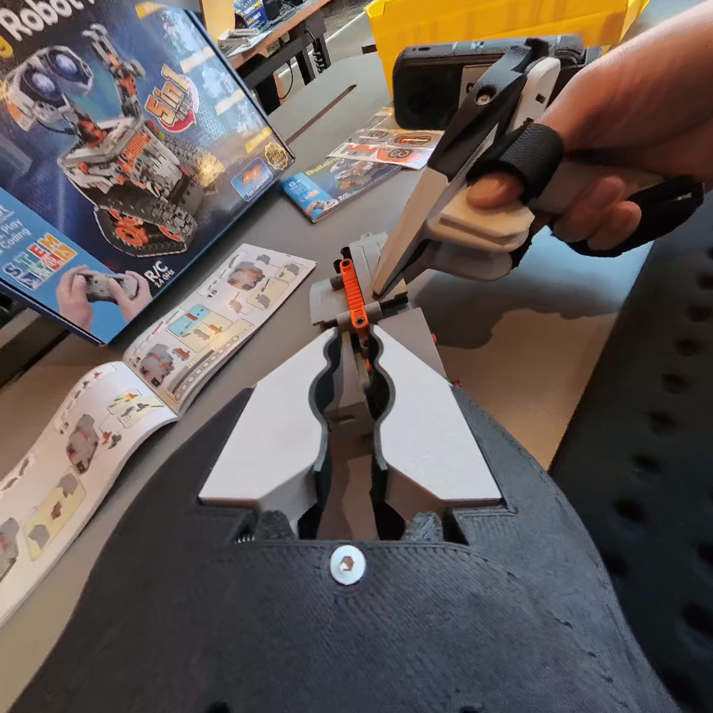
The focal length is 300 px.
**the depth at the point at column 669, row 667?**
approx. 3.7 in

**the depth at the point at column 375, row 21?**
approx. 15.4 in

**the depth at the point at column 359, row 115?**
approx. 18.7 in

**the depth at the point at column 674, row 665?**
approx. 3.7 in

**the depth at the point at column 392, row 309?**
approx. 6.4 in

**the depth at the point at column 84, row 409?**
approx. 10.3 in

